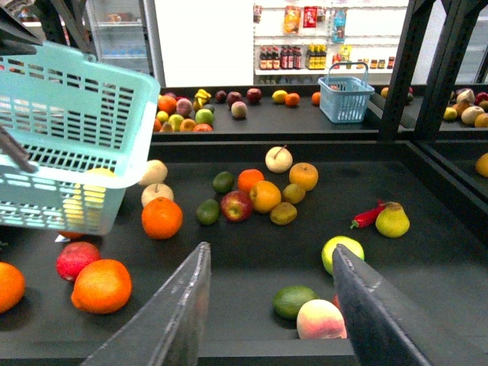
1. With two side-by-side cameras at this spot, which would have the smaller pixel offset between views: the red apple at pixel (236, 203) or the lemon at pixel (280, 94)?
the lemon
2. Treating the image as a 2D array with row 0 at the bottom, is the red apple in a higher-numbered row than the lemon?
no
3. If two balls were rolled at equal speed straight from the camera, one to the red apple and one to the lemon, which object would be hit first, the lemon or the red apple?
the red apple
